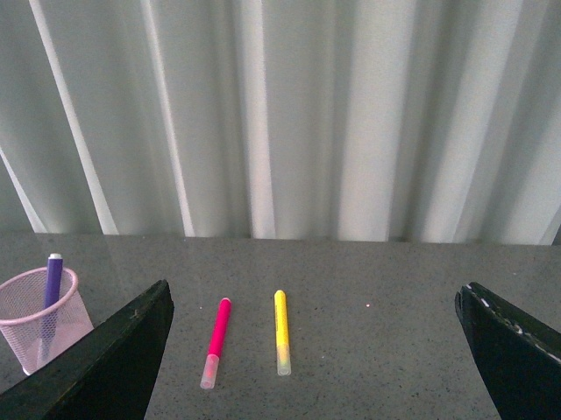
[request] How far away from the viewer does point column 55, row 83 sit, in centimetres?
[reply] approximately 55.6 centimetres
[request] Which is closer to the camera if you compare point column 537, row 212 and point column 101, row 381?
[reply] point column 101, row 381
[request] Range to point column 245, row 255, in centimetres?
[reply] approximately 61.2 centimetres
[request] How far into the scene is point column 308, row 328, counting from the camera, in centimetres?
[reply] approximately 46.2 centimetres
